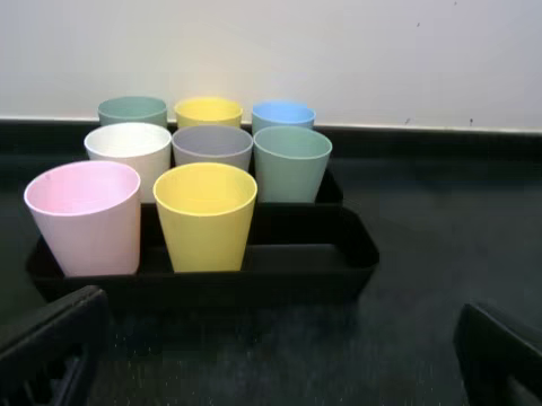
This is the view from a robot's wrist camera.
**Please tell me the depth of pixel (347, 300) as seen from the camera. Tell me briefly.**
The distance from the camera to pixel (347, 300) is 297 millimetres.

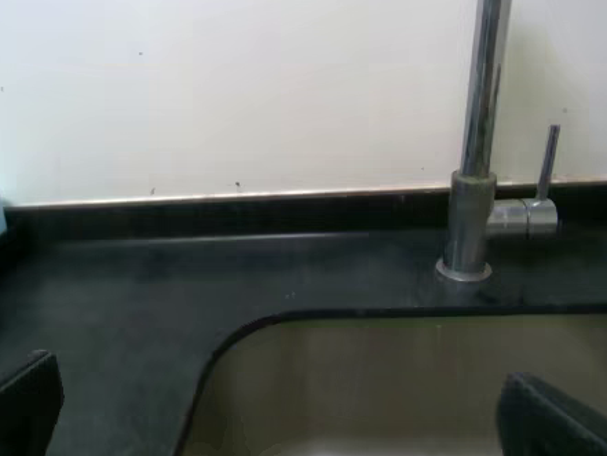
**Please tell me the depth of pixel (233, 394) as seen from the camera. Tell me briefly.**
The distance from the camera to pixel (233, 394) is 332 millimetres.

